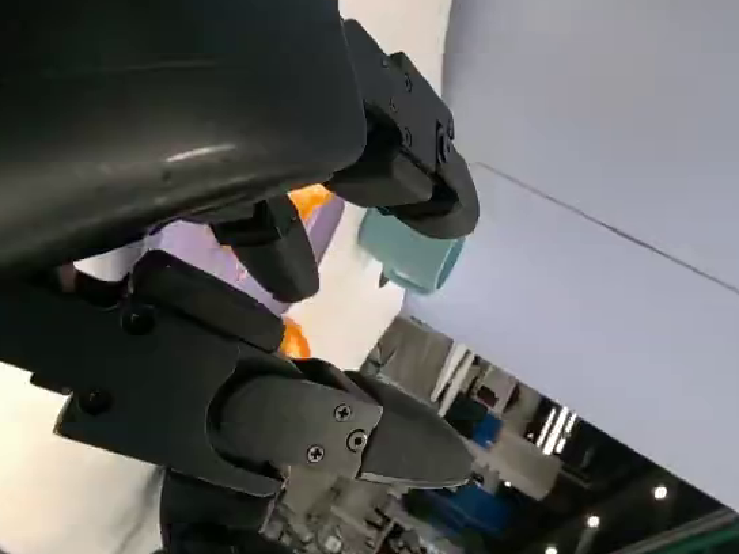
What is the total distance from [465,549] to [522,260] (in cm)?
488.7

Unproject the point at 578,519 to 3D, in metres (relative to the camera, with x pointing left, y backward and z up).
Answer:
(-1.837, -4.605, -2.148)

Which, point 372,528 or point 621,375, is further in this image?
point 372,528

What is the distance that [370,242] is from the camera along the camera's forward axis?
551 millimetres

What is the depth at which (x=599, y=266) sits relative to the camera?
0.605 meters

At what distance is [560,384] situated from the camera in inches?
31.19

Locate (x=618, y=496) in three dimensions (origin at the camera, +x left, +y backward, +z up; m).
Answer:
(-2.061, -4.321, -1.823)

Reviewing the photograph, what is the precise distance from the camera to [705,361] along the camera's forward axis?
23.64 inches

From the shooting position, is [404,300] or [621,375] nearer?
[621,375]

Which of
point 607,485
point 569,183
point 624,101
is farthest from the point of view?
point 607,485

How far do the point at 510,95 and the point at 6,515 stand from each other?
521mm

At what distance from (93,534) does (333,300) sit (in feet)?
1.011

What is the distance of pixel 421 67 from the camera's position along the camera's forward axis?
1.667ft

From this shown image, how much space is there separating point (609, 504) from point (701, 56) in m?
4.825

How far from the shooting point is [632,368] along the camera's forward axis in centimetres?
67.9

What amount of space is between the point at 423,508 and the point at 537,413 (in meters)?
1.411

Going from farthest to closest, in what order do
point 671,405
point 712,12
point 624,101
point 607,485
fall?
1. point 607,485
2. point 671,405
3. point 624,101
4. point 712,12

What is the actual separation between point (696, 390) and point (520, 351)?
234 mm

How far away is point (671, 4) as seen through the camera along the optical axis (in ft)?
1.332

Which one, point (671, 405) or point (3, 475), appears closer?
point (3, 475)

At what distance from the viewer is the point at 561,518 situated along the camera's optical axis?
4.665 m

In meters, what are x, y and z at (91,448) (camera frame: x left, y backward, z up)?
(0.165, -0.314, -0.103)

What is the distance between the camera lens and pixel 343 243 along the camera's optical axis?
0.528 metres
